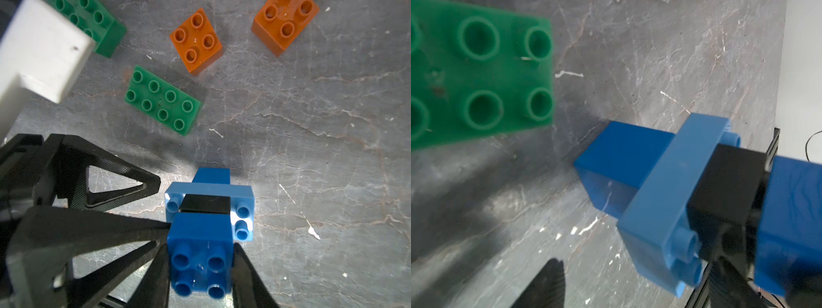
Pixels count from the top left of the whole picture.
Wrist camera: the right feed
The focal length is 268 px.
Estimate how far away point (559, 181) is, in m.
0.12
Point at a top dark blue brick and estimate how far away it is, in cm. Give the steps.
Pixel: (801, 223)
Edge pixels: (804, 273), (819, 165)
Size in the image = √((819 - 804)² + (273 - 165)²) = 109 px
Actual size ≈ 3.3 cm
Distance = focal length · actual size / size in the image = 268 · 3.3 / 109 = 8.1 cm
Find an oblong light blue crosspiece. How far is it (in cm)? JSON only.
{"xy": [670, 207], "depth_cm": 8.9}
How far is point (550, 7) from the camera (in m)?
0.10
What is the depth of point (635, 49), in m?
0.15
